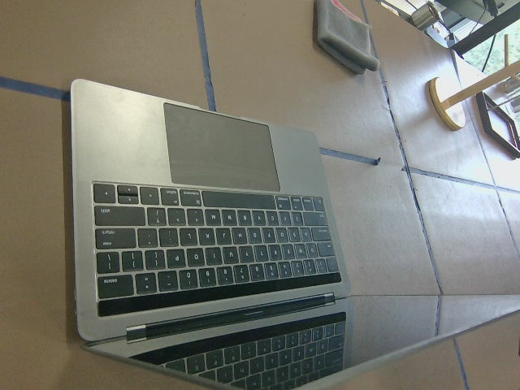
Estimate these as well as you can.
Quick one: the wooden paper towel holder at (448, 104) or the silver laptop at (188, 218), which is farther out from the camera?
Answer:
the wooden paper towel holder
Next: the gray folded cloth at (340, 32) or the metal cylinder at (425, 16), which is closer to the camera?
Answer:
the gray folded cloth
